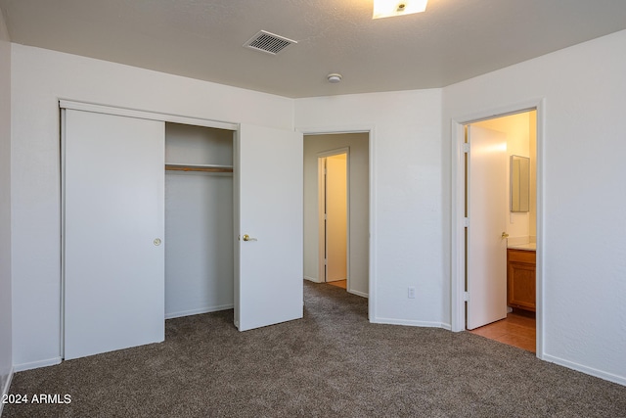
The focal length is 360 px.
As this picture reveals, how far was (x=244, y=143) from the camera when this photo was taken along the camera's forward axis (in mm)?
3518

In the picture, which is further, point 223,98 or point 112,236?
point 223,98

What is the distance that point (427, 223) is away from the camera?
3684mm

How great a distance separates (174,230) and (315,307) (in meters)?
1.84

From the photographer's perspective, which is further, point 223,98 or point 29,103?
point 223,98

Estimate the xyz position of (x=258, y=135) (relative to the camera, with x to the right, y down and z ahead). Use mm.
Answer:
(-540, -729, 3604)

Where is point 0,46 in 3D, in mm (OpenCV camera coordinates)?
(-1975, -1026, 2291)

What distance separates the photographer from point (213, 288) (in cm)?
418

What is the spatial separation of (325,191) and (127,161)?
3234 mm

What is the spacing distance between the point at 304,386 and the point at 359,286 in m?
2.69

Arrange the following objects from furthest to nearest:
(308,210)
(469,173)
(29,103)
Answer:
1. (308,210)
2. (469,173)
3. (29,103)

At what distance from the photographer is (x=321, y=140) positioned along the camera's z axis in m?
5.65

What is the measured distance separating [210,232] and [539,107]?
11.2 ft

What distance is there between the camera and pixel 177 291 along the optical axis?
397 cm

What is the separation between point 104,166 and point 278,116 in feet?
5.80

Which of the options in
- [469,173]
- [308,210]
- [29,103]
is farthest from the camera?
[308,210]

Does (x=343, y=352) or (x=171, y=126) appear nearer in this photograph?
(x=343, y=352)

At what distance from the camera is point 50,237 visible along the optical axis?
277cm

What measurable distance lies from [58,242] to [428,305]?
334 cm

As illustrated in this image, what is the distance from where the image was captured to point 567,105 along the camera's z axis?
2.73 m

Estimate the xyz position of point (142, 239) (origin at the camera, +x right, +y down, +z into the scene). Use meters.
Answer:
(-1.48, 0.26, 3.14)

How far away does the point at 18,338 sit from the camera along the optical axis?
265 centimetres

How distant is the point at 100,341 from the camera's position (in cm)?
296
